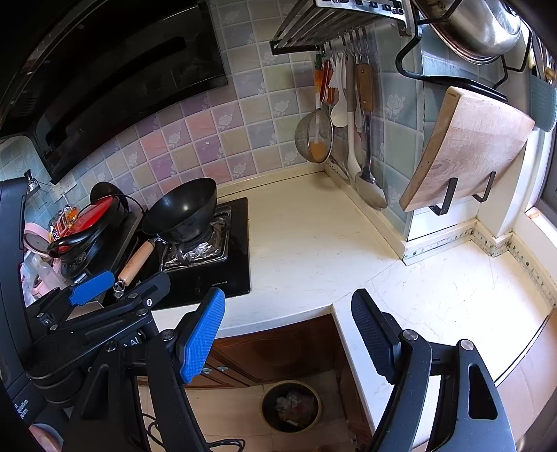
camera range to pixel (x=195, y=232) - 494 millimetres
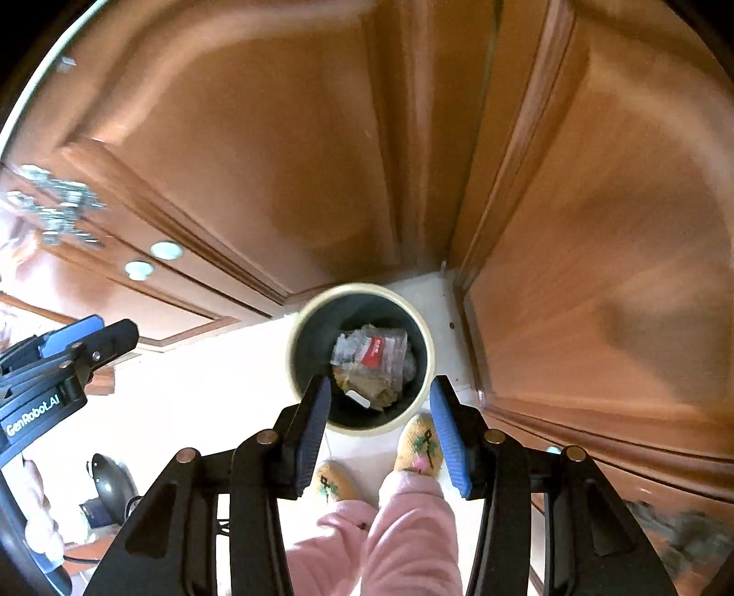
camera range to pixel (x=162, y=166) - 166 millimetres
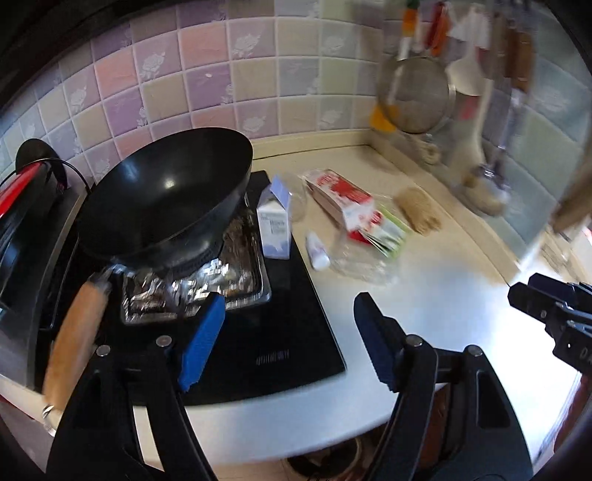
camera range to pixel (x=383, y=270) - 300 millimetres
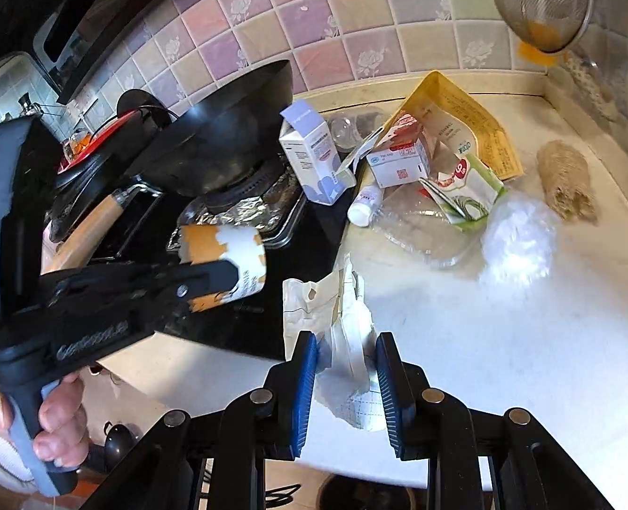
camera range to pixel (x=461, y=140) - 224 millimetres
